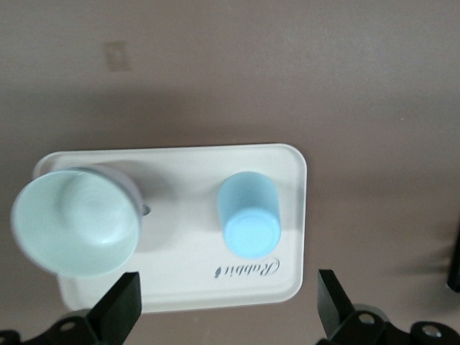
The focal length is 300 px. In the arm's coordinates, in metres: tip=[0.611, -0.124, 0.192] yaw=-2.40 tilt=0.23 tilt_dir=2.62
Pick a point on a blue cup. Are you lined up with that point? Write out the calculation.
Blue cup: at (248, 194)
Spot straight below the gripper: (228, 165)
Offset right in the image ~ 0.020 m
Offset up in the image ~ -0.015 m
Image right, in the arm's axes = (cos(yaw), sin(yaw)) = (cos(-2.40), sin(-2.40)) = (-0.737, -0.675)
Image up, in the arm's axes = (-sin(yaw), cos(yaw)) = (0.675, -0.737)
Move = offset right * image right + offset up * image up = 0.020 * (-0.737, -0.675) + (-0.015) * (0.675, -0.737) = (-0.025, -0.002) m
Target = tip + move = (0.611, -0.124) + (-0.025, -0.002) = (0.586, -0.126) m
Distance to move = sqrt((-0.025)**2 + (-0.002)**2) = 0.025 m
Lined up (within 0.02 m)? 0.025 >= 0.02, so no
